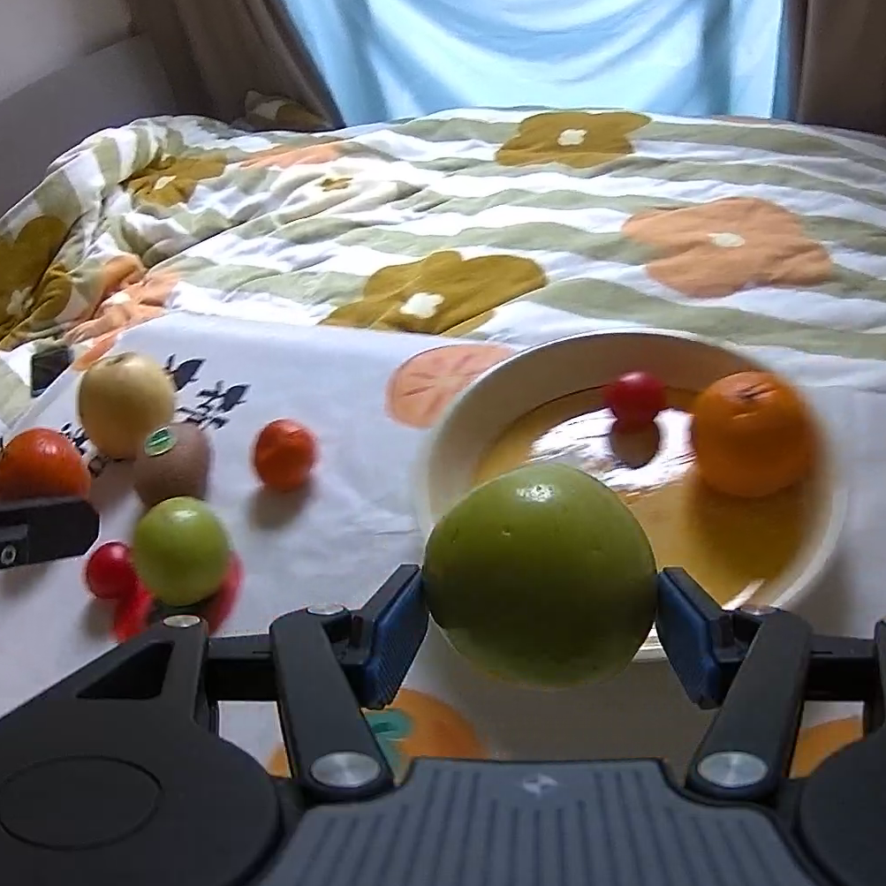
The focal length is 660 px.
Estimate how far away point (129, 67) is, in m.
1.339
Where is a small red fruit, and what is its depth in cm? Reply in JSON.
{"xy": [638, 396], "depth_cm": 34.0}
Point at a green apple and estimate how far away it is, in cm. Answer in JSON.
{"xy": [539, 567], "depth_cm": 12.1}
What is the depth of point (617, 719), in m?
0.243
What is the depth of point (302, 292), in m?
0.914
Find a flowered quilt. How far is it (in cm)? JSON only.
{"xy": [844, 256], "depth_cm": 80.4}
